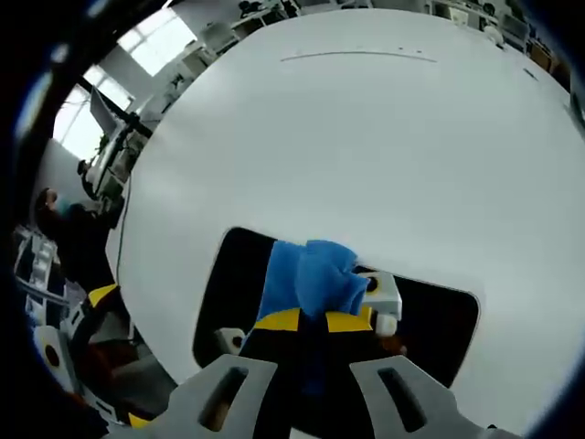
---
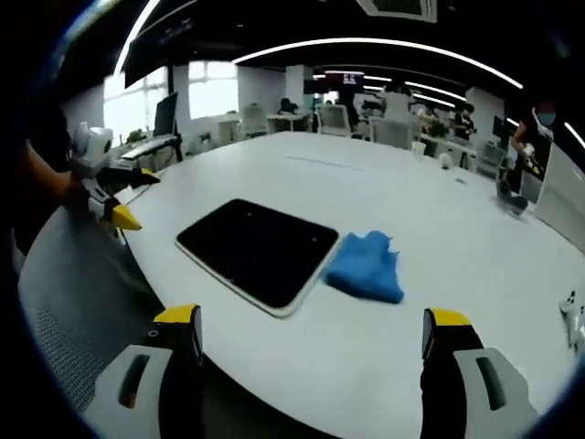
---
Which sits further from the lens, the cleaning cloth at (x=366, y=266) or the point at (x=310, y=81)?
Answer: point at (x=310, y=81)
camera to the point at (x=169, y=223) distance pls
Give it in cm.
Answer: 31.3
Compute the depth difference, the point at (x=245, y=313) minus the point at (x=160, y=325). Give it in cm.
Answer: 11.5
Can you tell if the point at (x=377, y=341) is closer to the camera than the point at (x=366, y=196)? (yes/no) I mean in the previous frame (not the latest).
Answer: Yes
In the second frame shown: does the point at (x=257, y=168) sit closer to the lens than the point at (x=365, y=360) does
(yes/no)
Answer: No
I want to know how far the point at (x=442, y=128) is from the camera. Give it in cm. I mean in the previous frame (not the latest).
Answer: 14.1
